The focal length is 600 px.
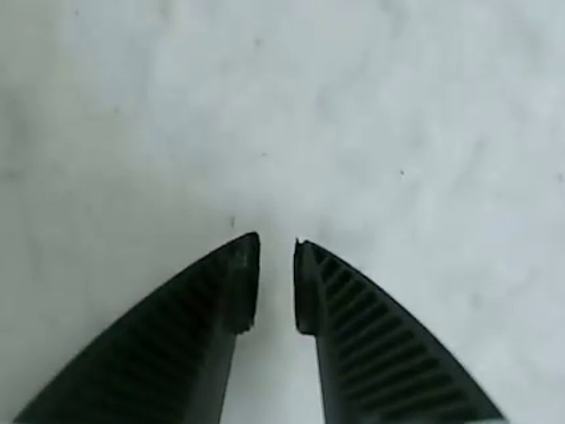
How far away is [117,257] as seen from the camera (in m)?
0.148

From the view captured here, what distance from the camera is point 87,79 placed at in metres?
0.150

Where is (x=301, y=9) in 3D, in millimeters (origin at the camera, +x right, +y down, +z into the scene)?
(5, -52, 152)

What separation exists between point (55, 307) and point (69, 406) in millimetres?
62

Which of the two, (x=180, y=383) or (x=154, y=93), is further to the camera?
(x=154, y=93)

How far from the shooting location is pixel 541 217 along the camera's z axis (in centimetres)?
15.0

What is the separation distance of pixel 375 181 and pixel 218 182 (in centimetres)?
3.9

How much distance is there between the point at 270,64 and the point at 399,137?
0.124 ft

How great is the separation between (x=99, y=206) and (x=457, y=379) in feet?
0.310

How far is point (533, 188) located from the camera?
15.0 cm

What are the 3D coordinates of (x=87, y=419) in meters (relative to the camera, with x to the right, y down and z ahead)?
(-0.028, 0.029, 0.088)

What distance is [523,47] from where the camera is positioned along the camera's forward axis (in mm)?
152

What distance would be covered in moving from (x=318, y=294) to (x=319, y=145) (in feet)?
0.155

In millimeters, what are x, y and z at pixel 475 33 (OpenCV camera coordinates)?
(50, -46, 153)

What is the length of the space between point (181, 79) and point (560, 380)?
12.0 cm

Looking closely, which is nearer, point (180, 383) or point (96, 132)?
point (180, 383)

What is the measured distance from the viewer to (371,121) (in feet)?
0.495

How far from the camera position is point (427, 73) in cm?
15.2

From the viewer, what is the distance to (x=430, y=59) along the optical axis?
0.499 feet

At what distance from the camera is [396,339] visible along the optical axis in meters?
0.104

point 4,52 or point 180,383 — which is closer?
point 180,383
